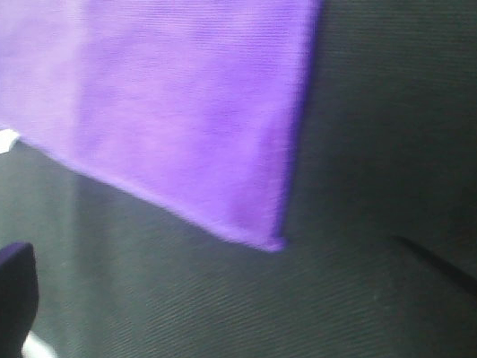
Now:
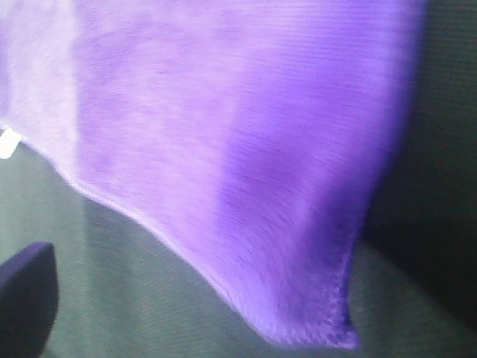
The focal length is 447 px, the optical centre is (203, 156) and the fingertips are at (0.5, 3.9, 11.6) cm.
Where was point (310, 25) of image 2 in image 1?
[257, 25]
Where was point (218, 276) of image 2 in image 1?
[188, 207]
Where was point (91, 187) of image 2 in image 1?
[84, 164]
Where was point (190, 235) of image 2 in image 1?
[166, 184]
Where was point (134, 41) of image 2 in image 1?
[127, 44]
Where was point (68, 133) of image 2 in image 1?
[65, 121]
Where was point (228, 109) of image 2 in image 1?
[198, 87]
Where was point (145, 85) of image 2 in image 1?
[133, 78]
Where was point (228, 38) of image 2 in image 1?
[199, 37]
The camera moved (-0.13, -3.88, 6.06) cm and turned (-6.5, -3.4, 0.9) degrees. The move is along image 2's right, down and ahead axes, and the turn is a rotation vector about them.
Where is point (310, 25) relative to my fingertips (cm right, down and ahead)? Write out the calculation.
Match in image 1: (257, 25)
Lens distortion: small
Without the rotation = (257, 25) rotated by (6.5, 3.4, -0.9) degrees = (284, -35)
Disparity in y = -35 - 25 = -60 px
Pixels from centre = -35 - 156 = -191 px
Depth = (focal length × move down - pixels from centre × move ahead) / disparity = (447 × (-3.88) - (-191) × 6.06) / (-60) = (-1734.36 - (-1157.46)) / (-60) = -576.9 / (-60) = 9.6 cm
Right of the camera = (x - centre x) × depth / focal length = (310 - 203) × 9.6 / 447 = 2.3 cm
Down from the camera = (y - centre y) × depth / focal length = (25 - 156) × 9.6 / 447 = -2.8 cm
Offset = (right, down, depth) - fingertips = (2.3, -2.8, 9.6) - (0.5, 3.9, 11.6) = (1.8, -6.7, -2.0) cm
If I closed now, would that point be between the fingertips? no
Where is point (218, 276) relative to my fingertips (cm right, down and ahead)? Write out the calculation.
Match in image 1: (188, 207)
Lens distortion: small
Without the rotation = (188, 207) rotated by (6.5, 3.4, -0.9) degrees = (215, 156)
Disparity in y = 156 - 276 = -120 px
Pixels from centre = 156 - 156 = 0 px
Depth = (focal length × move down - pixels from centre × move ahead) / disparity = (447 × (-3.88) - 0 × 6.06) / (-120) = (-1734.36 - 0) / (-120) = -1734.36 / (-120) = 14.5 cm
Right of the camera = (x - centre x) × depth / focal length = (218 - 203) × 14.5 / 447 = 0.5 cm
Down from the camera = (y - centre y) × depth / focal length = (276 - 156) × 14.5 / 447 = 3.9 cm
Offset = (right, down, depth) - fingertips = (0.5, 3.9, 14.5) - (0.5, 3.9, 11.6) = (0.0, 0.0, 2.9) cm
If I closed now, would that point be between the fingertips? no
